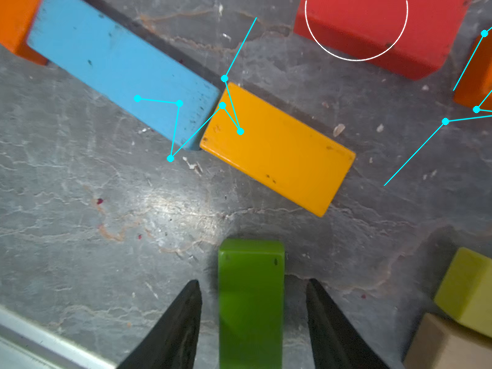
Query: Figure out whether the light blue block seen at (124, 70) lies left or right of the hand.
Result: Left
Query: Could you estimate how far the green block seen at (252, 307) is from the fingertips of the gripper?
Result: 4 mm
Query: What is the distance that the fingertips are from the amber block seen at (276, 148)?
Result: 64 mm
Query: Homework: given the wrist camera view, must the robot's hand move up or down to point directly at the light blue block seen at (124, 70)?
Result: Up
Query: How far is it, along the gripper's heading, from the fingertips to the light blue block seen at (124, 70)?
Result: 37 mm
